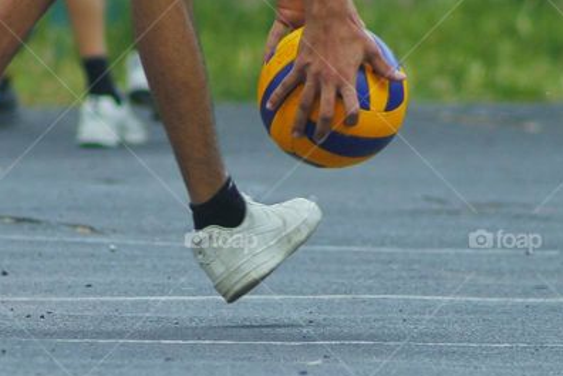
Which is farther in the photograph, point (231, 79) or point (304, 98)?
point (231, 79)

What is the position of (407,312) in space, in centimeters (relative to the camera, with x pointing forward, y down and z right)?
(1108, 27, 27)

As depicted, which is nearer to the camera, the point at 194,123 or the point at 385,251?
the point at 194,123

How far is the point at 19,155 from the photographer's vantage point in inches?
709

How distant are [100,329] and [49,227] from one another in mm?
4161

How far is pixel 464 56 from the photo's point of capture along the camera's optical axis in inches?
968

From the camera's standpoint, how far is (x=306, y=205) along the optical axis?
34.5 feet

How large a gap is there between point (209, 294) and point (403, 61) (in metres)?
12.1

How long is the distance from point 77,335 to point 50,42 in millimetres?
14573

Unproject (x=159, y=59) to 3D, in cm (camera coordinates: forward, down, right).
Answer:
(1028, -26, -24)

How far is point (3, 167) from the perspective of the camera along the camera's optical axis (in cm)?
1724

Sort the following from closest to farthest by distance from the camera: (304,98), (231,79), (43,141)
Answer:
(304,98) < (43,141) < (231,79)

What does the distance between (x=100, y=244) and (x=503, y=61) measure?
11.2 m

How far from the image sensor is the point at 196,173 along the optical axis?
10.4 metres

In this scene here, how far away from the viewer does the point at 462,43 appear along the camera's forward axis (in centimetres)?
2489

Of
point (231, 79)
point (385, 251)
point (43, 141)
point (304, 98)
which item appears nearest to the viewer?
point (304, 98)

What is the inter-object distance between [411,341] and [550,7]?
52.3ft

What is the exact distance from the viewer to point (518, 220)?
15.5 meters

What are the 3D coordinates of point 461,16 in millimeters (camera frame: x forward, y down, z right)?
(25458, -847, 889)

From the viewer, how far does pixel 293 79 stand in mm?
10038

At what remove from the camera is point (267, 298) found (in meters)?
11.6

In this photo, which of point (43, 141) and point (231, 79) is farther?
point (231, 79)

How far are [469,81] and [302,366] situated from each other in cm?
1485
